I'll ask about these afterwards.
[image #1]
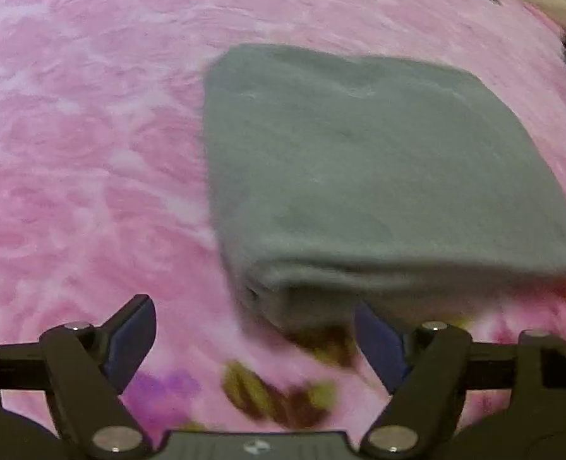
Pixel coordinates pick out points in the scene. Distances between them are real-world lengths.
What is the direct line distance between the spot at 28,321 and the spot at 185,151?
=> 0.205 m
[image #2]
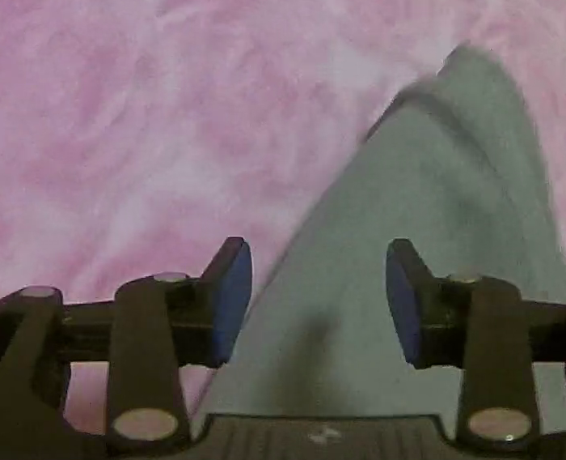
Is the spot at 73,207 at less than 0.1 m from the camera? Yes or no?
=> no
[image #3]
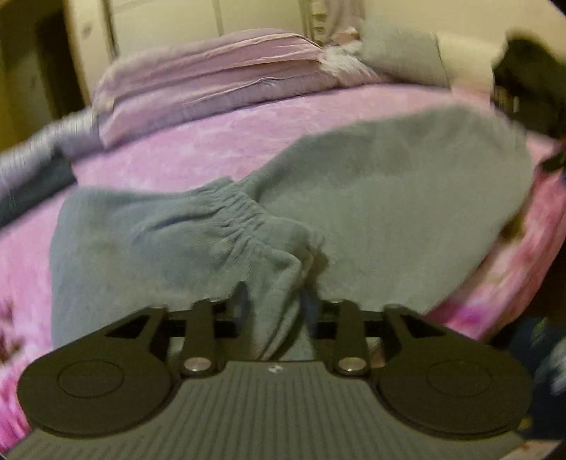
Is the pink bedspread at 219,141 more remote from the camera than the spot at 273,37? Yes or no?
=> no
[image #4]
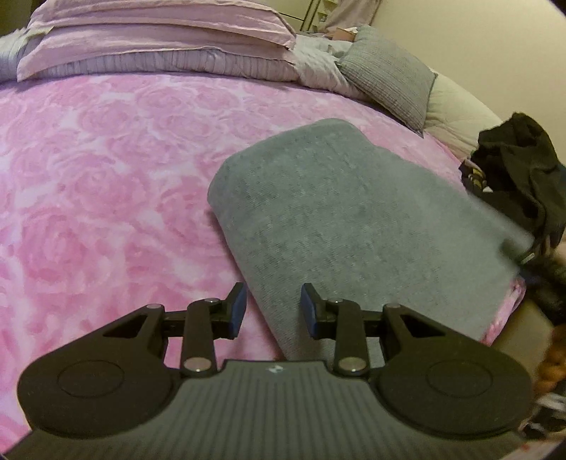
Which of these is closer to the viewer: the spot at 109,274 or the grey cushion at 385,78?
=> the spot at 109,274
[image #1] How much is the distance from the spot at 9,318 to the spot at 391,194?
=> 0.260 m
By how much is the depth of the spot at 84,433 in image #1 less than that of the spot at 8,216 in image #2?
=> 0.168 m
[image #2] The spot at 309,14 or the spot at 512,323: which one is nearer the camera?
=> the spot at 512,323
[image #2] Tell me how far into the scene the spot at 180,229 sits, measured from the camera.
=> 0.265 m
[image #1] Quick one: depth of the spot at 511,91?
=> 0.630 m
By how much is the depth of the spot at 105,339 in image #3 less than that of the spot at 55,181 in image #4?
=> 0.172 m
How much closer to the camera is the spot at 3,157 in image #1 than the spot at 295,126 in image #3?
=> 0.181 m
